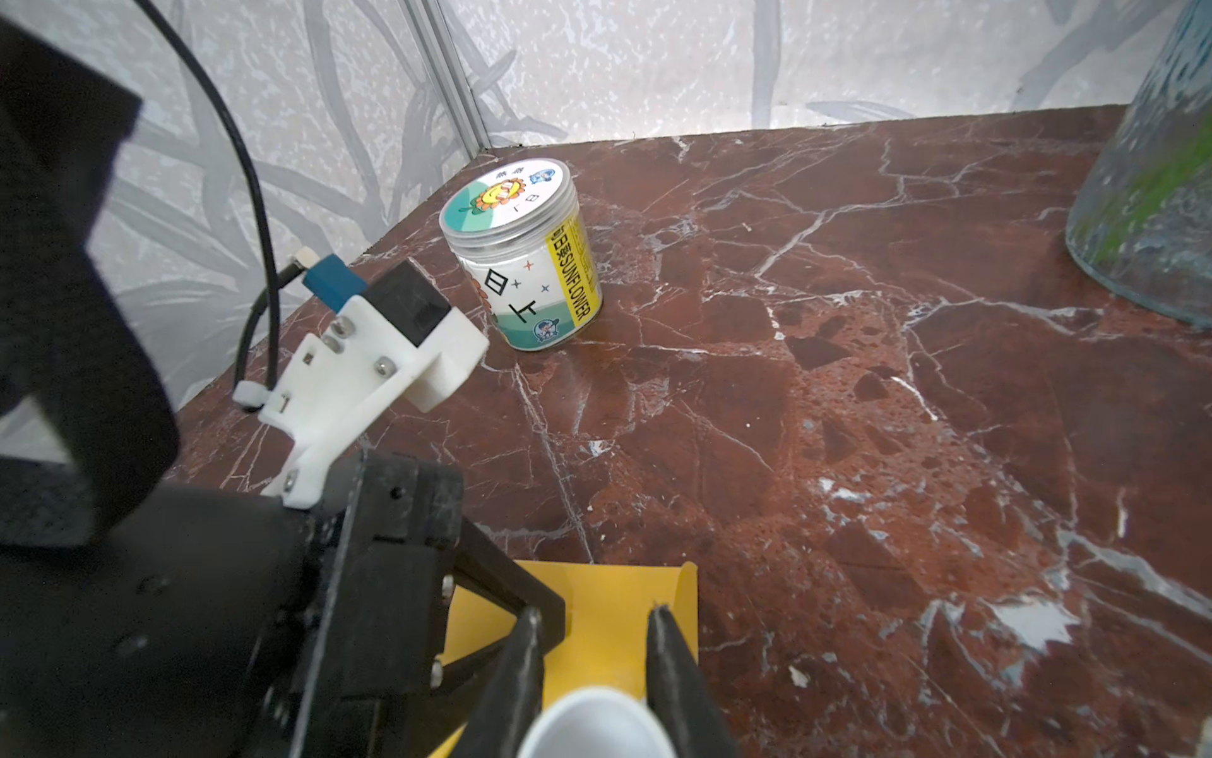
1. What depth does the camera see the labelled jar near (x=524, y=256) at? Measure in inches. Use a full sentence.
From the lens, the labelled jar near (x=524, y=256) is about 9.5 in away.
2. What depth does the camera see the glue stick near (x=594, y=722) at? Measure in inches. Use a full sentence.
From the lens, the glue stick near (x=594, y=722) is about 2.6 in away.
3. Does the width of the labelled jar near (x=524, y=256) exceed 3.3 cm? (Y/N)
Y
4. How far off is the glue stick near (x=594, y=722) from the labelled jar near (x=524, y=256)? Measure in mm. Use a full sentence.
Going straight from the labelled jar near (x=524, y=256) to the glue stick near (x=594, y=722) covers 214 mm.
